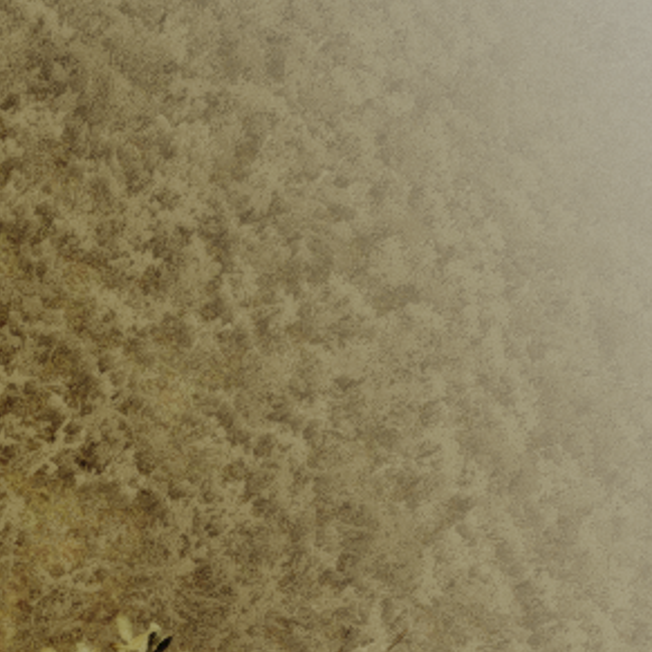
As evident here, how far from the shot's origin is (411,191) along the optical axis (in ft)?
38.0

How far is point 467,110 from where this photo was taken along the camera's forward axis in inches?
544

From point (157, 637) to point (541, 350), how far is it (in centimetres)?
937

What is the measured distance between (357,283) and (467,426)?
7.80 ft

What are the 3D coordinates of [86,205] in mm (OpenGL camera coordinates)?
(-2132, 1063, -6220)

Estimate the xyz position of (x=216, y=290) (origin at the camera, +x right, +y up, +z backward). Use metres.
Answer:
(-1.17, 0.35, -7.46)

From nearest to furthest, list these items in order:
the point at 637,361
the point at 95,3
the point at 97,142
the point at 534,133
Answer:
the point at 97,142 → the point at 95,3 → the point at 637,361 → the point at 534,133

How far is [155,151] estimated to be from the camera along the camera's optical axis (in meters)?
7.22

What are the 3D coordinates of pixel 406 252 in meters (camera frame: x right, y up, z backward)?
(0.93, 0.88, -9.77)

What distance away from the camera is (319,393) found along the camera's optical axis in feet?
24.3

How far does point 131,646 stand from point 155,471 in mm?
2329

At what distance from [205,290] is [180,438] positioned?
1.51 m

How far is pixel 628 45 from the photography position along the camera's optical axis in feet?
82.2

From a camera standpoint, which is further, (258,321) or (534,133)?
(534,133)

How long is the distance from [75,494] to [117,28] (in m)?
4.86

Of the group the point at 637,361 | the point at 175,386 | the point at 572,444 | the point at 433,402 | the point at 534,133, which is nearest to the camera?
the point at 175,386

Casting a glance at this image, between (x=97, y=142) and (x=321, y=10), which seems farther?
(x=321, y=10)

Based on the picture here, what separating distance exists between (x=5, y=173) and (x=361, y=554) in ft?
15.4

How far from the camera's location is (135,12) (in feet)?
27.5

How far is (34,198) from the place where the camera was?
5.84m

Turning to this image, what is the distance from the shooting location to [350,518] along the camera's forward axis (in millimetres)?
7224

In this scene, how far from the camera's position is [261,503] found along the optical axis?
6.33 m

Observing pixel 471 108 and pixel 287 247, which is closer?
pixel 287 247
